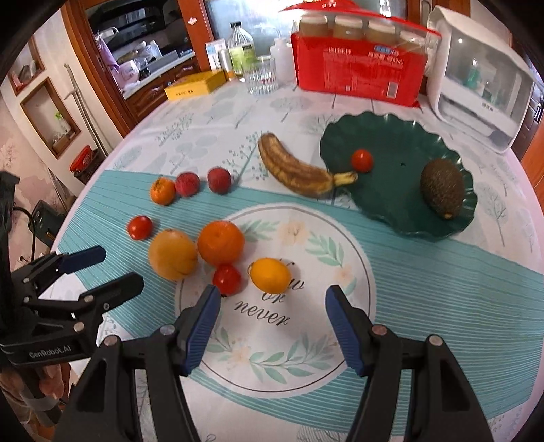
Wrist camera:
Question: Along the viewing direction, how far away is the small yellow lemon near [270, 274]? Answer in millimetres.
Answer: 175

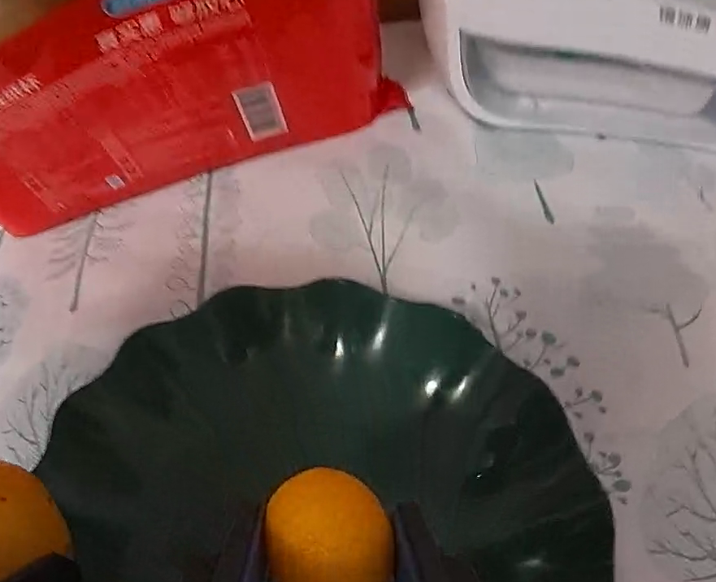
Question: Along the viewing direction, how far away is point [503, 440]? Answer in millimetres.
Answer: 168

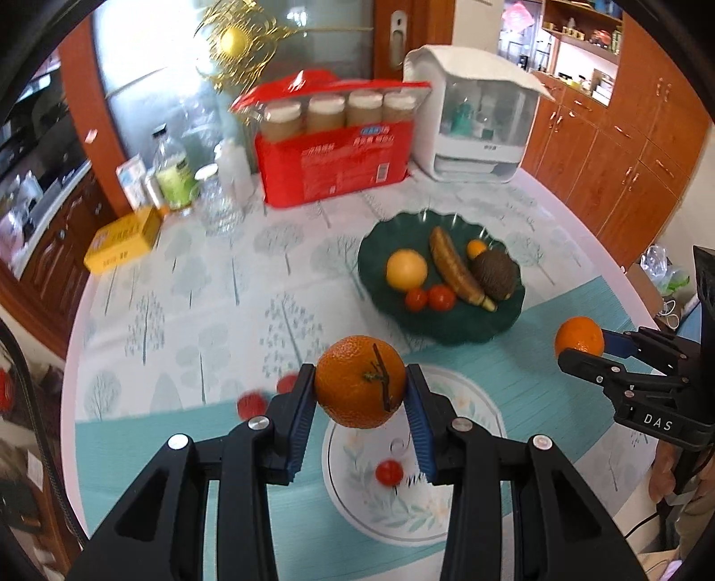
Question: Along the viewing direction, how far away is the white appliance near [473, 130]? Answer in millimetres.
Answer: 439

